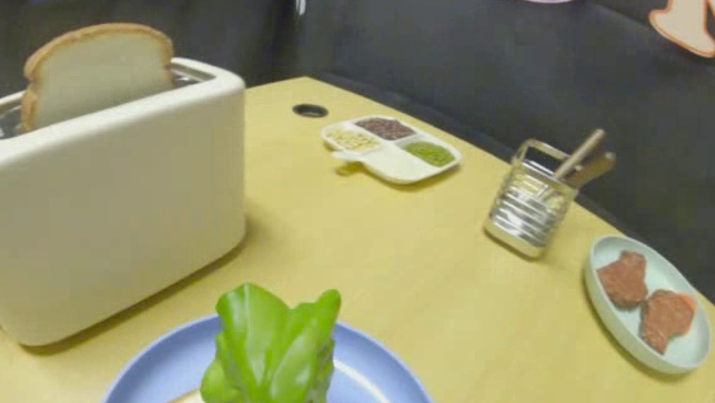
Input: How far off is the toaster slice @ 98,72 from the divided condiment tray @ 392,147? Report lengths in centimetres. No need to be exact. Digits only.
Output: 41
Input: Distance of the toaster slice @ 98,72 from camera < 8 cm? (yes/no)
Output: No
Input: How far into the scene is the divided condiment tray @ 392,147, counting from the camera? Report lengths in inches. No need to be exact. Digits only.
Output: 22
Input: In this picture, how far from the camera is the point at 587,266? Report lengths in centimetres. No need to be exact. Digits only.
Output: 40
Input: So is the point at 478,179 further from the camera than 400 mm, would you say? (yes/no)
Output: Yes
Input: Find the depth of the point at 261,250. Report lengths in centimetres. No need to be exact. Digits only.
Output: 36
